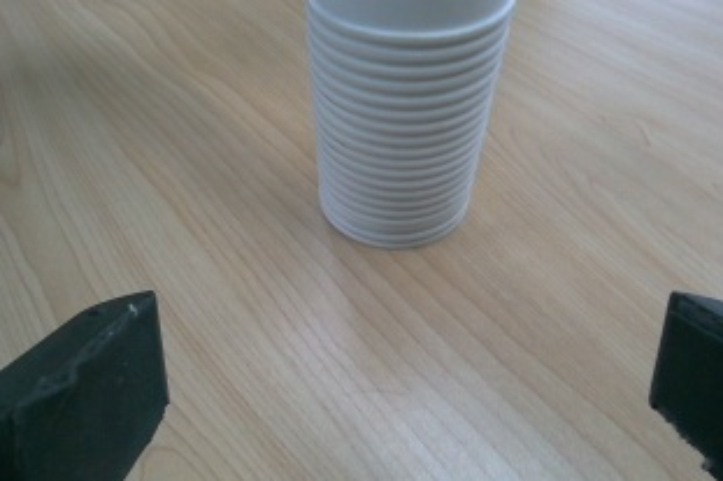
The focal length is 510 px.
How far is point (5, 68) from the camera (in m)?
0.326
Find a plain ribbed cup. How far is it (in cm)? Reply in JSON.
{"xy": [405, 52], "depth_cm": 15.7}
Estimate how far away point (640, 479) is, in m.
0.169
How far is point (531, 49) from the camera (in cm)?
33.4
